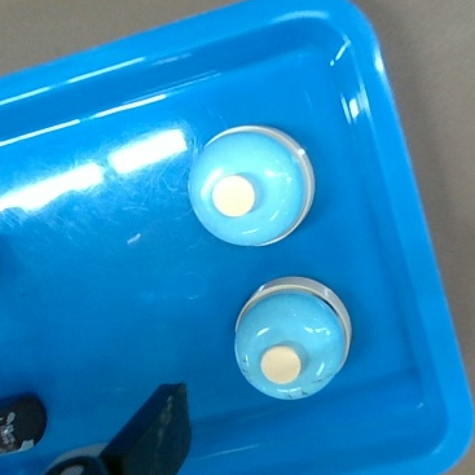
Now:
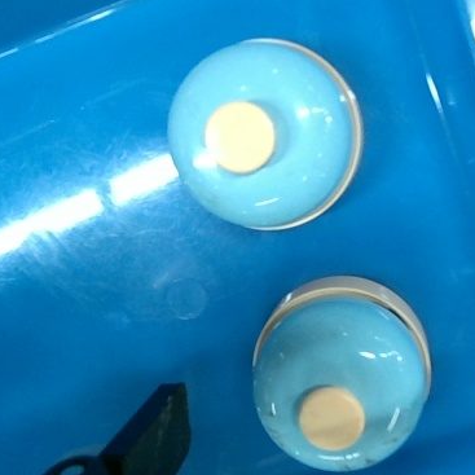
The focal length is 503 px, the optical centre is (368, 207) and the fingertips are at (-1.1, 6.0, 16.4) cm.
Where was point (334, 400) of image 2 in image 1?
[283, 354]
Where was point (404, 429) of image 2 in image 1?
[327, 374]
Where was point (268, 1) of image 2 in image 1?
[257, 97]
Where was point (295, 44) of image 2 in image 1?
[271, 129]
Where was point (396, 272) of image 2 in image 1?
[333, 276]
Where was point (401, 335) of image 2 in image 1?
[330, 318]
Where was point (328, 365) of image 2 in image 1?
[282, 333]
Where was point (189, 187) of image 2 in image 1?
[199, 219]
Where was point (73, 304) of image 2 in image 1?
[115, 284]
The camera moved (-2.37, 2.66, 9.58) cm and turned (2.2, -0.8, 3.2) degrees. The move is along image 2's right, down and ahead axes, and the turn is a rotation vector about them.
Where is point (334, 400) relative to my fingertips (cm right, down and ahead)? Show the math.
In image 1: (283, 354)
Lens distortion: small
Without the rotation = (283, 354) rotated by (-2.2, 0.8, -3.2) degrees = (298, 379)
Shift in x = 298 - 334 = -36 px
Pixels from centre = 298 - 368 = -70 px
Depth = (focal length * move right - pixels from centre * move ahead) / shift = (503 * (-2.37) - (-70) * 9.58) / (-36) = (-1192.11 - (-670.6)) / (-36) = -521.51 / (-36) = 14.5 cm
Right of the camera = (x - centre x) * depth / focal length = (334 - 368) * 14.5 / 503 = -1.0 cm
Down from the camera = (y - centre y) * depth / focal length = (400 - 207) * 14.5 / 503 = 5.6 cm
Offset = (right, down, depth) - fingertips = (-1.0, 5.6, 14.5) - (-1.1, 6.0, 16.4) = (0.1, -0.4, -1.9) cm
If I closed now, would that point be between the fingertips? yes
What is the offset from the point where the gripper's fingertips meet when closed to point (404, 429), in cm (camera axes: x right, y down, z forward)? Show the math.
In image 1: (327, 374)
Lens distortion: small
Without the rotation = (327, 374) rotated by (-2.2, 0.8, -3.2) degrees = (344, 397)
Shift in x = 344 - 404 = -60 px
Pixels from centre = 344 - 368 = -24 px
Depth = (focal length * move right - pixels from centre * move ahead) / shift = (503 * (-2.37) - (-24) * 9.58) / (-60) = (-1192.11 - (-229.92)) / (-60) = -962.19 / (-60) = 16.0 cm
Right of the camera = (x - centre x) * depth / focal length = (404 - 368) * 16.0 / 503 = 1.1 cm
Down from the camera = (y - centre y) * depth / focal length = (429 - 207) * 16.0 / 503 = 7.1 cm
Offset = (right, down, depth) - fingertips = (1.1, 7.1, 16.0) - (-1.1, 6.0, 16.4) = (2.2, 1.1, -0.4) cm
If I closed now, would that point be between the fingertips? maybe
